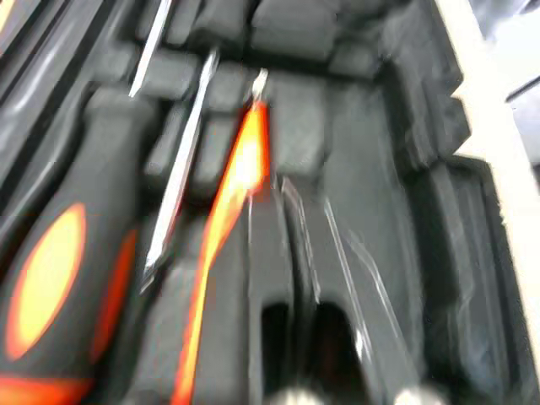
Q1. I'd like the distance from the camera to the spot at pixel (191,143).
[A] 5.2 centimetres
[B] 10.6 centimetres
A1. [B]

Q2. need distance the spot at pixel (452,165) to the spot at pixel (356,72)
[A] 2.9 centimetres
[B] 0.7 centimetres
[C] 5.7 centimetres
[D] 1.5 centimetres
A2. [C]

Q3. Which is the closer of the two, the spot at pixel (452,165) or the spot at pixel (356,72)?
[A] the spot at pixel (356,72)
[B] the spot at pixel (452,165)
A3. [B]

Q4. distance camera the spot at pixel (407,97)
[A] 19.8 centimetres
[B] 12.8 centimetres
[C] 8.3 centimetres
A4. [B]

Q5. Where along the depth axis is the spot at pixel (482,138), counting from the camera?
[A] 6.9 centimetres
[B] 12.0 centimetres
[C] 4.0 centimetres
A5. [B]

